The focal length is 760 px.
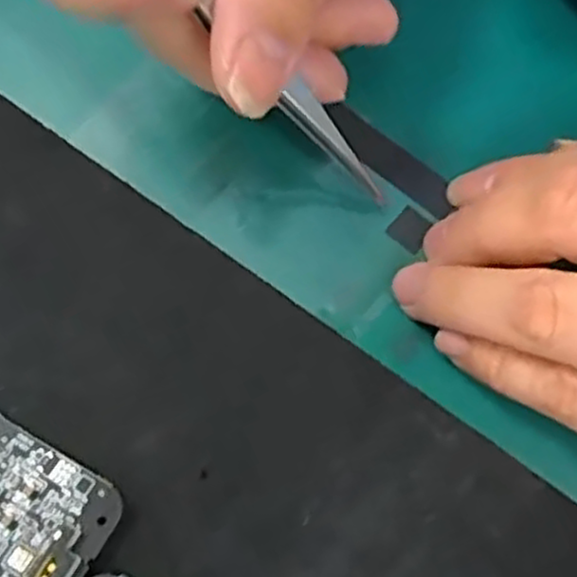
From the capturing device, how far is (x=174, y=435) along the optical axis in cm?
16.2

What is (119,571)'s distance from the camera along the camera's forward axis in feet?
0.483

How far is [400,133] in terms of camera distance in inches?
8.33

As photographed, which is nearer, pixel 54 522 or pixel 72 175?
pixel 54 522

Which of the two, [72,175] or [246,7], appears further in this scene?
[72,175]

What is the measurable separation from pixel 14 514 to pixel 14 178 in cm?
7.9

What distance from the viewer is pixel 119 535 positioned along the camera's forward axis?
0.493ft

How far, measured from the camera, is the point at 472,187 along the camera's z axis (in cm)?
20.1

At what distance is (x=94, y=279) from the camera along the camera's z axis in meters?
0.174

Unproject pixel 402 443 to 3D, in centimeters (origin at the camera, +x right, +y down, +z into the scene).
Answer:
(2.5, 3.4, 16.5)

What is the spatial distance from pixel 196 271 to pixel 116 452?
0.150ft

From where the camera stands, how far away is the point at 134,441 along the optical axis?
16.0 cm

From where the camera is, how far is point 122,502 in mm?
153

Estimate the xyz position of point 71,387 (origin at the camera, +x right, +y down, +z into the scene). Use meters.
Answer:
(-0.047, 0.021, 0.164)

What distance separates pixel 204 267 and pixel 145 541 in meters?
0.063

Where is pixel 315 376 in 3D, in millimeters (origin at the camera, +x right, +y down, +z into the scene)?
(6, 20, 170)

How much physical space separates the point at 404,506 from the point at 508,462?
0.084 feet

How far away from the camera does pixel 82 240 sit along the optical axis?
17.7cm

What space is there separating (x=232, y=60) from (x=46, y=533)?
102mm
